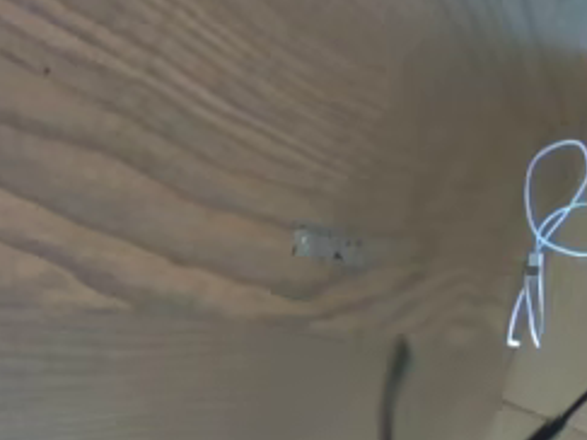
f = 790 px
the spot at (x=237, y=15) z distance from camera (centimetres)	32
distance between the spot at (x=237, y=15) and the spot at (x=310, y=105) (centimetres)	7
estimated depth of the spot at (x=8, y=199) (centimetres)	26
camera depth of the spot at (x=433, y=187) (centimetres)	52
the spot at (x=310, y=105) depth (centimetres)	37
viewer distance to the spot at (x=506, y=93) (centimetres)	59
